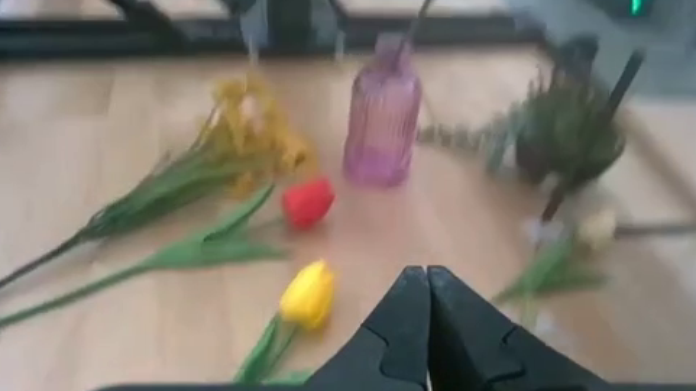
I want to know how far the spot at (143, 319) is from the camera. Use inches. 12.8 in
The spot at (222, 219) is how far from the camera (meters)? 0.376 m
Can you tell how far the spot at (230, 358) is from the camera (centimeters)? 30.8 cm
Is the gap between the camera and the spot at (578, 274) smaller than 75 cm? Yep
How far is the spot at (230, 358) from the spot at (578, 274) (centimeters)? 28.2 cm
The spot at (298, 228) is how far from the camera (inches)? 15.5 in
